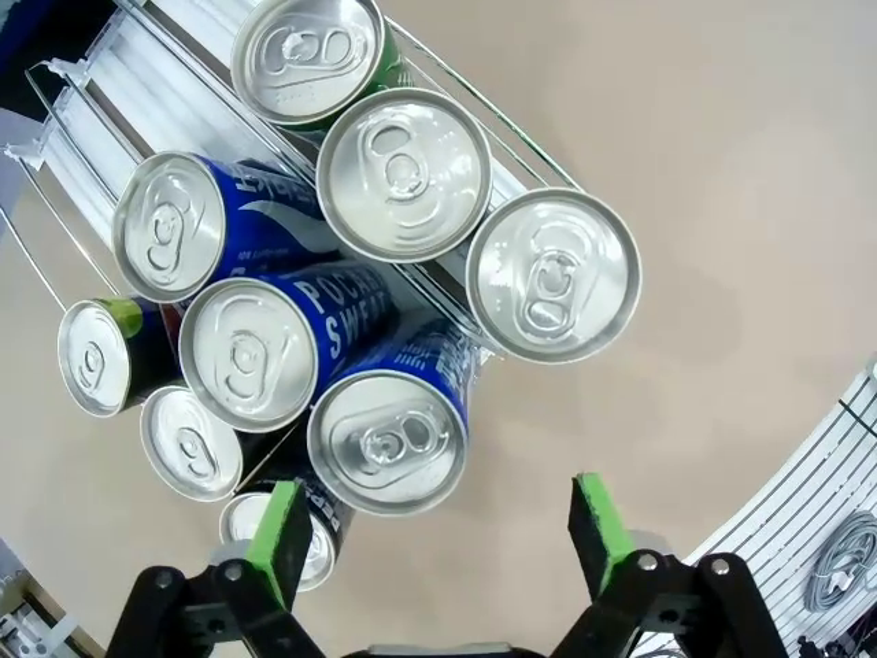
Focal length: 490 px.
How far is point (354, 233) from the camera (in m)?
0.143
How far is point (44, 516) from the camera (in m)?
0.363
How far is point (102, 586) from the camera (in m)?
0.373
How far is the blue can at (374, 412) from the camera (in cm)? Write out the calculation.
Physical size ~ 4.8 cm
Opposite edges: (316, 405), (467, 424)
Size in pixels = sqrt((467 - 316)**2 + (424 - 405)**2) = 152 px
Distance from the camera = focal length * physical size / size in pixels = 490 * 4.8 / 152 = 15.5 cm
